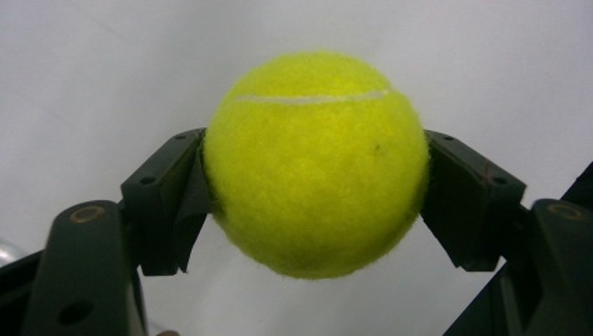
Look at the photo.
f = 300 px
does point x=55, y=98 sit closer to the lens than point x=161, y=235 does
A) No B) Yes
A
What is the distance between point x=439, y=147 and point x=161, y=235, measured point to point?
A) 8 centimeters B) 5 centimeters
A
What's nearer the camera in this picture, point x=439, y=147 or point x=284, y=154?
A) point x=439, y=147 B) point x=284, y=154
B
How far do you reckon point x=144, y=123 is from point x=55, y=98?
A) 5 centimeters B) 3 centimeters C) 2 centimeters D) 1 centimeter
A
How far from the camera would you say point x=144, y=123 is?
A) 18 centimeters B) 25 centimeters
A
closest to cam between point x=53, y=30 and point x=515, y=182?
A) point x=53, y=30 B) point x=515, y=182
B
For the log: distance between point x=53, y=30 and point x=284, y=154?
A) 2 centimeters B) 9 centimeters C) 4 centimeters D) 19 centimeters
D
